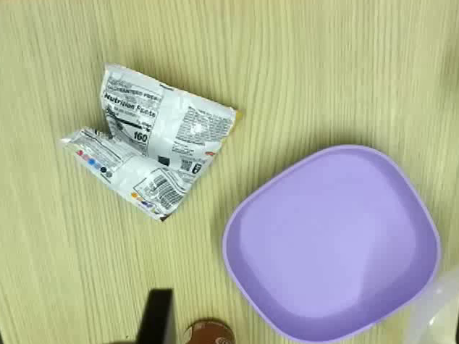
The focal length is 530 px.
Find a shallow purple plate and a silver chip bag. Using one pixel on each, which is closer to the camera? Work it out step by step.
Shallow purple plate: at (330, 237), depth: about 51.8 cm
Silver chip bag: at (169, 122), depth: about 45.2 cm
Compare the depths: 45.2 < 51.8
Answer: silver chip bag
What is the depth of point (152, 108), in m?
0.44
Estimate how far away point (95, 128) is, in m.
0.48
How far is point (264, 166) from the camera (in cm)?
49.3
